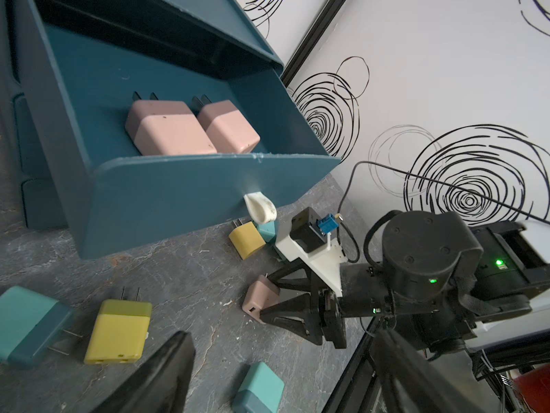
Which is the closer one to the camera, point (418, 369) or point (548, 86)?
point (418, 369)

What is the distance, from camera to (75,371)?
0.195 metres

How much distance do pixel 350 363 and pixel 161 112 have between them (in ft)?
1.374

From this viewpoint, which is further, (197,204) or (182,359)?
(197,204)

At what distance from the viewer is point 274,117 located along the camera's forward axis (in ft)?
0.814

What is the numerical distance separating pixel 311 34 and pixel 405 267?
829 millimetres

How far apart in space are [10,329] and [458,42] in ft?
2.906

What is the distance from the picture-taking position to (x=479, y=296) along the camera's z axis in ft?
0.703

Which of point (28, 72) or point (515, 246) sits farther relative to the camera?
point (515, 246)

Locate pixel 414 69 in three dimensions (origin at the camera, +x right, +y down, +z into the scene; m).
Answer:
(0.386, -0.355, 0.626)

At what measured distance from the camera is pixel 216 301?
297mm

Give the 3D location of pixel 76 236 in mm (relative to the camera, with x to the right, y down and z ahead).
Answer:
(-87, 13, 104)

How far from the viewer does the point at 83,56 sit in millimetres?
172

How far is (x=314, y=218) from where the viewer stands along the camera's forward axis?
9.19 inches

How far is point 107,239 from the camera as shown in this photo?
10.6 cm

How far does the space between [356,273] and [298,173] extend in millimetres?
149

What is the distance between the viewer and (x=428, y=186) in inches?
25.25

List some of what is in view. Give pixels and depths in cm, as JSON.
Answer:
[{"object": "yellow plug", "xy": [117, 331], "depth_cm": 20.4}, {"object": "teal plug", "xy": [9, 327], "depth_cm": 17.1}]
